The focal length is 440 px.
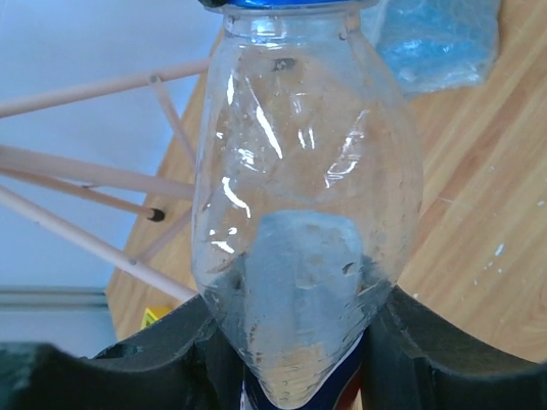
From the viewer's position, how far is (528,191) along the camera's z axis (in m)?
0.262

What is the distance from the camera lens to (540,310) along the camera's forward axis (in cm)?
24.6

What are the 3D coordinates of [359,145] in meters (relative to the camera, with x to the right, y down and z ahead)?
(0.016, -0.011, 0.079)

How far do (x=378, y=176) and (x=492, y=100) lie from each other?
254 mm

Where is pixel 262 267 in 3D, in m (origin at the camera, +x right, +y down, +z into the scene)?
(-0.002, 0.011, 0.081)

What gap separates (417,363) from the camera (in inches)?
2.53

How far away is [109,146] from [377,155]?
66.2 cm

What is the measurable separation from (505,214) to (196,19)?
0.509m

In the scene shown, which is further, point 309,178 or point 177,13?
point 177,13

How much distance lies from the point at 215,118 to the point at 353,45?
2.9 centimetres

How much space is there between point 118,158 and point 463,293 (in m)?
0.569

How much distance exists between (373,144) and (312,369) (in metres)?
0.047

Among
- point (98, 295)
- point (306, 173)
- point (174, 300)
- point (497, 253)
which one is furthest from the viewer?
point (98, 295)

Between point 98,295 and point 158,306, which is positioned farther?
point 98,295

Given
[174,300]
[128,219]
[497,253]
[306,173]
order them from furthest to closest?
1. [128,219]
2. [174,300]
3. [497,253]
4. [306,173]

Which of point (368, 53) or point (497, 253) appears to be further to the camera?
point (497, 253)

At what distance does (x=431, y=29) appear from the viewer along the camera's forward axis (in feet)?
0.888

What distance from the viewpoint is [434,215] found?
1.026 feet

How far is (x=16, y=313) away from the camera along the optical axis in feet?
2.420

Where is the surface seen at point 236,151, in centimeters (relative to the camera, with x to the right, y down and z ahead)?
(-0.6, -1.0, 8.1)

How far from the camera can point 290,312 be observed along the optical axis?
0.083m

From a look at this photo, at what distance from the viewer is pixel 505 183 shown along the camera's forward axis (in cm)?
27.5

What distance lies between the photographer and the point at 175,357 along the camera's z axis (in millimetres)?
68
